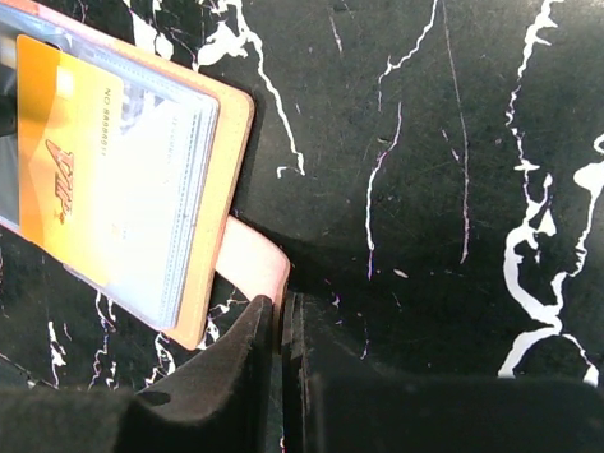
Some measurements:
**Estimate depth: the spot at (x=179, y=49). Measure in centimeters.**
Approximately 16.7 cm

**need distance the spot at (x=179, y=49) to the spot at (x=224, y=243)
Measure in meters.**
Approximately 0.066 m

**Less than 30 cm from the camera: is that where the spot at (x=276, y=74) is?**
Yes

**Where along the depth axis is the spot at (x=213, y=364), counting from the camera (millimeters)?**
Approximately 93 mm

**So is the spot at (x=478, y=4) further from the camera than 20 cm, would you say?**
No

